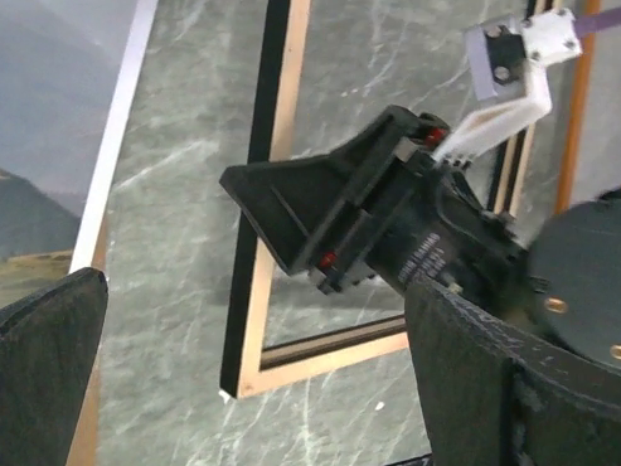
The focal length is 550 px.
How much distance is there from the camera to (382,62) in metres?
0.446

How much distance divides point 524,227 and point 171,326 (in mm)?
398

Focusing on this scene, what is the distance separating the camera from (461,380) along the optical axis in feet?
0.349

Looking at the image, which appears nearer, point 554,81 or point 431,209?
point 431,209

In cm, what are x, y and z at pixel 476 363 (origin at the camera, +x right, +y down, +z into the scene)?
(2.9, 2.3, 9.8)

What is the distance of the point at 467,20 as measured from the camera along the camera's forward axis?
19.13 inches

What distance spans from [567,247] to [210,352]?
12.09 inches

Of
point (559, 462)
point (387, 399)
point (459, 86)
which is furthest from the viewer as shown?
point (387, 399)

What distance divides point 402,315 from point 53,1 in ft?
1.284

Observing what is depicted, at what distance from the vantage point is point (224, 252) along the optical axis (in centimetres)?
41.0

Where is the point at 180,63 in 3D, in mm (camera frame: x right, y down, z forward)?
(-87, -113, 355)

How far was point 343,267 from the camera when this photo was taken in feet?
0.883

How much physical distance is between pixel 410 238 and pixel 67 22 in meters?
0.235

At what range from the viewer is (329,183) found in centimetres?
28.1

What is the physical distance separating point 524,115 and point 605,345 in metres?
0.118

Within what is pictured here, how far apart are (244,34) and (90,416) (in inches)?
11.52

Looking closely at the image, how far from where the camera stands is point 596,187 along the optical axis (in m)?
0.641

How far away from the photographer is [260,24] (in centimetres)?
37.9

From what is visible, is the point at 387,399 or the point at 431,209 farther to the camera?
the point at 387,399

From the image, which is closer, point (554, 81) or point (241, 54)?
point (241, 54)

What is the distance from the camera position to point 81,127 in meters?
0.329

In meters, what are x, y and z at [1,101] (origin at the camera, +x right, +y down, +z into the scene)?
(-0.178, -0.076, 0.300)

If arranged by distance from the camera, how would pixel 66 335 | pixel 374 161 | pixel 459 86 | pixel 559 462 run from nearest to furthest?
pixel 559 462 → pixel 66 335 → pixel 374 161 → pixel 459 86
